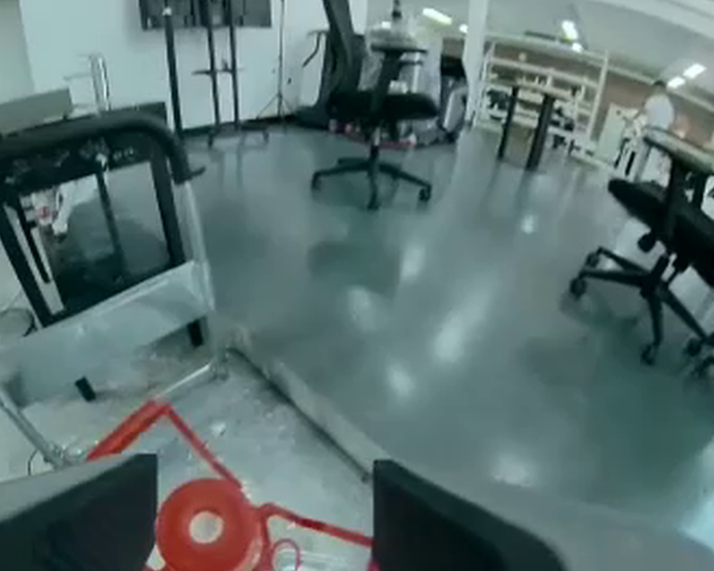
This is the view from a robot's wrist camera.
From this vantage point, how far off is the surface at (94, 374)? Use centimetres. Roughly is fine. Reply in plain English.
The surface at (94, 374) appears at a camera distance of 89 centimetres.
From this vantage point, how far off is the surface at (79, 454)? Use centimetres. Roughly is fine. Reply in plain English.
The surface at (79, 454) appears at a camera distance of 51 centimetres.
From this vantage point, how far off is the surface at (51, 205)? Use centimetres. Roughly is fine. Reply in plain English.
The surface at (51, 205) appears at a camera distance of 105 centimetres.
From this vantage point, how far off is the surface at (148, 363)? Use centimetres. Roughly is fine. Reply in plain English.
The surface at (148, 363) appears at a camera distance of 100 centimetres.
From this vantage point, how far off is the surface at (357, 66)? Use centimetres. Roughly is fine. Reply in plain English.
The surface at (357, 66) appears at a camera distance of 158 centimetres.
From this vantage point, how far off is the surface at (233, 159)? Use centimetres. Roughly is fine. Reply in plain English.
The surface at (233, 159) appears at a camera distance of 218 centimetres.
The surface at (79, 454) from the surface at (357, 66), distance? Use centimetres. Roughly is fine. Reply in plain English.
distance from the surface at (79, 454) to the surface at (357, 66) is roughly 198 centimetres
